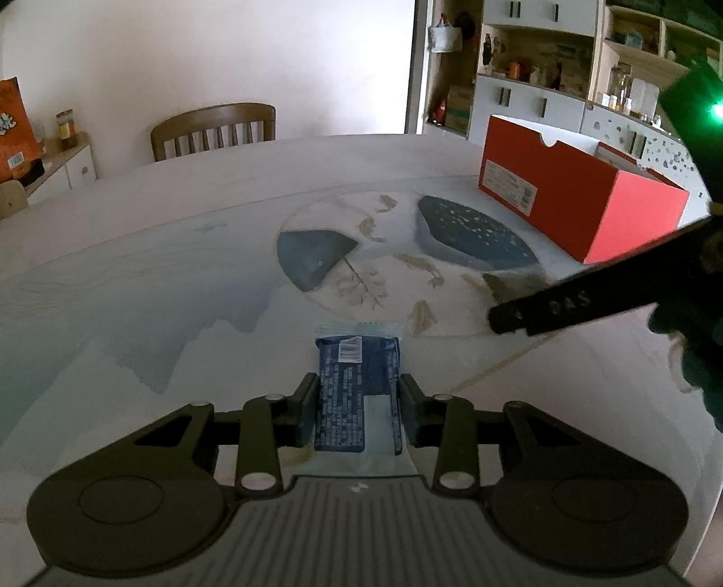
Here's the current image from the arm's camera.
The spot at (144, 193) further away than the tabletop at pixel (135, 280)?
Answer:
Yep.
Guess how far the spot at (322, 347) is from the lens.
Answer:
Roughly 17.0 cm.
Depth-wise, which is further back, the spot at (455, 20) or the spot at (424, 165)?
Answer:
The spot at (455, 20).
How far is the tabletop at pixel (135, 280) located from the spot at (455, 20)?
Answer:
Roughly 347.4 cm.
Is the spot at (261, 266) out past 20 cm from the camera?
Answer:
Yep.
